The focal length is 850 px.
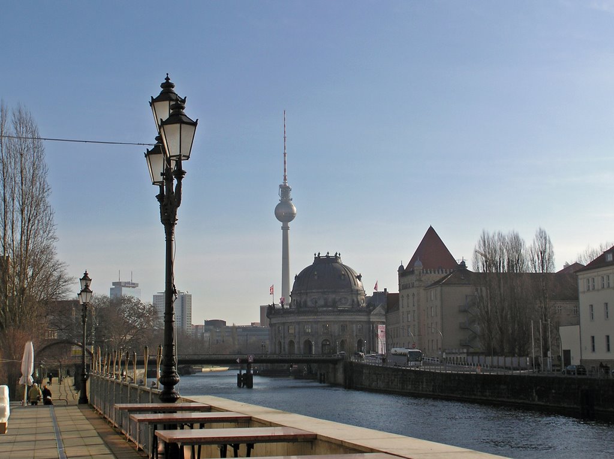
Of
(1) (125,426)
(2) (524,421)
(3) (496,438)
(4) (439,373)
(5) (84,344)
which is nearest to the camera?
(1) (125,426)

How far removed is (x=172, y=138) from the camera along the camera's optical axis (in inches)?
531

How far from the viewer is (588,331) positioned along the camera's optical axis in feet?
215

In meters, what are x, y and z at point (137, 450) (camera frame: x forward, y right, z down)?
(15.54, -3.09, 4.03)

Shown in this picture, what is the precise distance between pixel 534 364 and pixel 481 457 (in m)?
65.8

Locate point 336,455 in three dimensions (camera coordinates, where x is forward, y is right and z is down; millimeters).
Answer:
(7629, 260, 2023)

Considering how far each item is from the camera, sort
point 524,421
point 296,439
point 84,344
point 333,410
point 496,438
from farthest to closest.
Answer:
1. point 333,410
2. point 524,421
3. point 496,438
4. point 84,344
5. point 296,439

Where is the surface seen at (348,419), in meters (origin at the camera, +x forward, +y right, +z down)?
(55.03, 2.65, 12.28)

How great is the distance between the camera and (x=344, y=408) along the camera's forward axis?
217ft

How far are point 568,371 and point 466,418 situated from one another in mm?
12502

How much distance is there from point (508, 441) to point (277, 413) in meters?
29.7

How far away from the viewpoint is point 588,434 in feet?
135

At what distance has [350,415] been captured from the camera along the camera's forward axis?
5862 centimetres

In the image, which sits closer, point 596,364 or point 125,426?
point 125,426

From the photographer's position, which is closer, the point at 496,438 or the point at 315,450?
the point at 315,450

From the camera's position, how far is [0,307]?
46906 millimetres

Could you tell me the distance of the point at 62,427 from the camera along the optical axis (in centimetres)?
2089

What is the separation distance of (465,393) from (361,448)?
2480 inches

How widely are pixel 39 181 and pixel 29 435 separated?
1281 inches

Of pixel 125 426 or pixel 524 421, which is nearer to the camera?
pixel 125 426

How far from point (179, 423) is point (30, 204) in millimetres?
39347

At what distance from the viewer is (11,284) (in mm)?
47188

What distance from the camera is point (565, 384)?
54.2m
